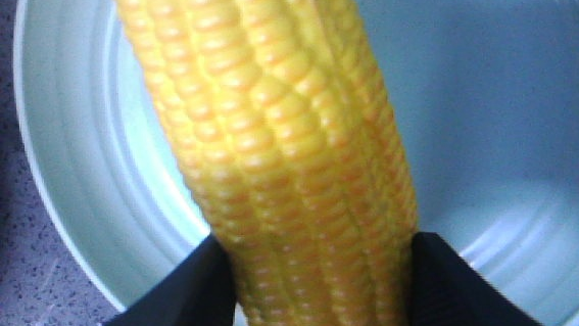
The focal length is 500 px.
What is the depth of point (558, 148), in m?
0.15
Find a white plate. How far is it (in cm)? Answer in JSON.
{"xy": [509, 20], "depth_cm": 14.7}
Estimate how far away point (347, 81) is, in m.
0.09
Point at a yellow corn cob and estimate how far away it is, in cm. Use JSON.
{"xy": [243, 26], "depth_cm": 8.2}
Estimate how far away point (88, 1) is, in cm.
15.8
